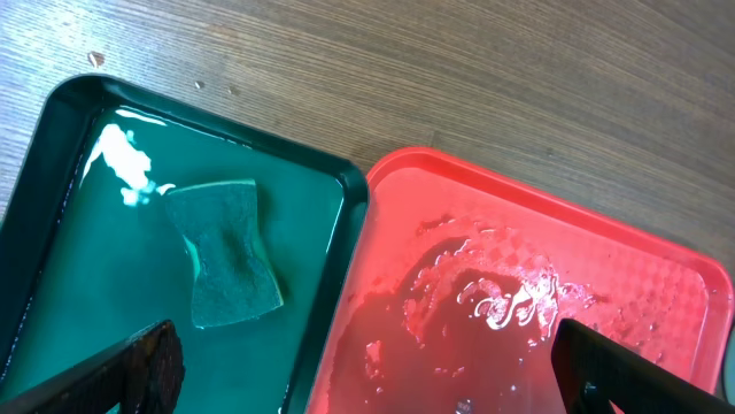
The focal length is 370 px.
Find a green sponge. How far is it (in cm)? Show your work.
Pixel: (210, 208)
Opposite edges: (207, 184), (240, 321)
Apparent span = √((240 - 207)² + (321 - 184)²) = 141 px
Real span ≈ 9.5 cm
Depth = focal length · real span / apparent span = 370 · 9.5 / 141 = 24.9 cm
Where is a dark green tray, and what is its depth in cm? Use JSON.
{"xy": [95, 263], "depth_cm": 23.3}
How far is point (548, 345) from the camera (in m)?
0.33
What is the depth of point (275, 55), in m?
0.26
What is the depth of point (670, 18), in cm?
36.2
